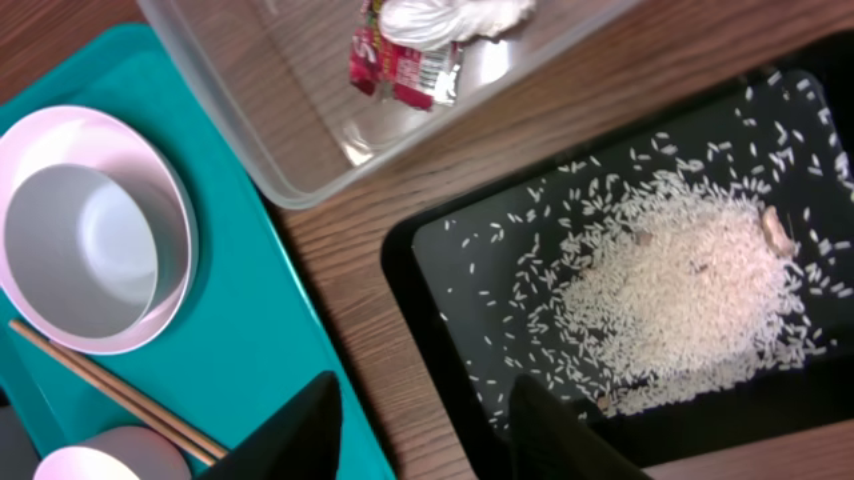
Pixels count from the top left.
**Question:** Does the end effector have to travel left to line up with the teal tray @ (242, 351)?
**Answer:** Yes.

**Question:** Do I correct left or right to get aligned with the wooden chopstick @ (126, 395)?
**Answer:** Left.

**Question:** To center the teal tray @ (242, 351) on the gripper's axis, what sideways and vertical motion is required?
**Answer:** 5.6 in left; 5.8 in down.

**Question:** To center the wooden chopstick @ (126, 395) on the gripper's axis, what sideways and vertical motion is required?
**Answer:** 9.8 in left; 7.7 in down.

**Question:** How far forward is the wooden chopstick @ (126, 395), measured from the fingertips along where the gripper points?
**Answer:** 7.8 in.

